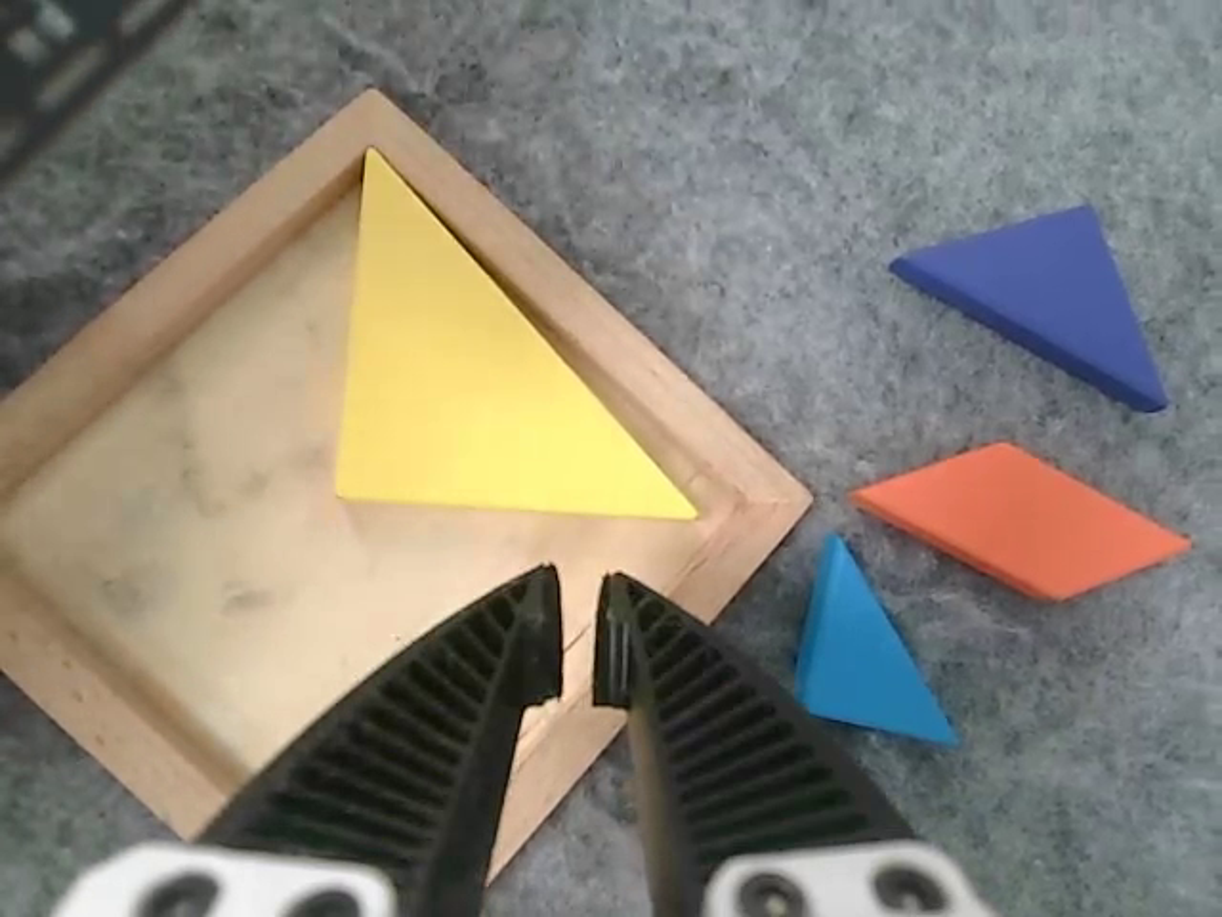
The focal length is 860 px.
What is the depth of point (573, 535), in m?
0.170
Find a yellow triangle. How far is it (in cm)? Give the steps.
Position in the image: (457, 402)
Edge pixels: (345, 497), (536, 329)
Span in pixels = √((536 − 345)² + (497 − 329)²) = 254 px
Physical span ≈ 4.8 cm
Distance from the camera = focal length × physical span / span in pixels = 860 × 4.8 / 254 = 16.3 cm
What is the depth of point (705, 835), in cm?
8.3
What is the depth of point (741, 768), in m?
0.091
